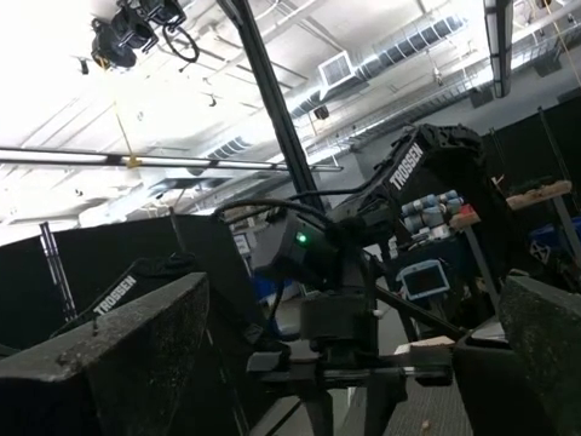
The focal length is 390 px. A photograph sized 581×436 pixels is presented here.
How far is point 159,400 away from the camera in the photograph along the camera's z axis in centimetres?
8.1

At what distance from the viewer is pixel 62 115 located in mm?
3079

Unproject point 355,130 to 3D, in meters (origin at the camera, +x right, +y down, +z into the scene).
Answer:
(0.742, -0.998, 4.414)

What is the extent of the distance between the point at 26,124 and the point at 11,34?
86.8cm

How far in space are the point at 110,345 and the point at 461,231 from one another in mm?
2550

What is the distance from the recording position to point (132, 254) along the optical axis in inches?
96.28

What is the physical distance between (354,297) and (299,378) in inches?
3.45

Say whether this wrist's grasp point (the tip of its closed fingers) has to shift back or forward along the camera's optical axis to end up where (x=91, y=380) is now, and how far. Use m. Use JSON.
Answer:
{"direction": "back", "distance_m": 0.048}

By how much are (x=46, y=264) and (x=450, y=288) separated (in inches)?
89.78

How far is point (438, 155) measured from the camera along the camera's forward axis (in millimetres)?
546

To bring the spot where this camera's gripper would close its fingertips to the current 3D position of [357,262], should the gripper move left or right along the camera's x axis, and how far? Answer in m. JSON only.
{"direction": "right", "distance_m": 0.049}

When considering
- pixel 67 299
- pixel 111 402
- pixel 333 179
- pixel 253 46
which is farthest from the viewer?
pixel 333 179

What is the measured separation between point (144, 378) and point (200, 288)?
28 millimetres

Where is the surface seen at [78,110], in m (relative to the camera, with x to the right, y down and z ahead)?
(-1.636, -0.828, 3.092)

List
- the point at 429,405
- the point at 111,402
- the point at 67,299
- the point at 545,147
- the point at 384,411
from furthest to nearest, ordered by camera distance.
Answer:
the point at 545,147 → the point at 67,299 → the point at 429,405 → the point at 384,411 → the point at 111,402

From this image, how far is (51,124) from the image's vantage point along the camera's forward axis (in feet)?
10.24

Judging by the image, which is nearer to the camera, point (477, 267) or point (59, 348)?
point (59, 348)

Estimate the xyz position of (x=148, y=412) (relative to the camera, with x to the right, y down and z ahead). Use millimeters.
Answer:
(-28, 38, 77)

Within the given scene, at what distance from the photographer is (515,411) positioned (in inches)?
10.19

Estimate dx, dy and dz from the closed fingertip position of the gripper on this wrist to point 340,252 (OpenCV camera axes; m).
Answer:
(0.033, 0.014, 0.275)

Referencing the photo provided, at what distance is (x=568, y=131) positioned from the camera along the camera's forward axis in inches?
122.81

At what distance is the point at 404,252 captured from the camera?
97.62 inches

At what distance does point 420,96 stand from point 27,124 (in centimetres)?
365.8

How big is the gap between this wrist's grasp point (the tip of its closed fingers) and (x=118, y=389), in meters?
0.06

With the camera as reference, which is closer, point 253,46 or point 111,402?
point 111,402

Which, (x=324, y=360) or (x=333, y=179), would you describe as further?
(x=333, y=179)

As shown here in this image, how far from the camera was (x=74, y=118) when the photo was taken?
314.6 centimetres
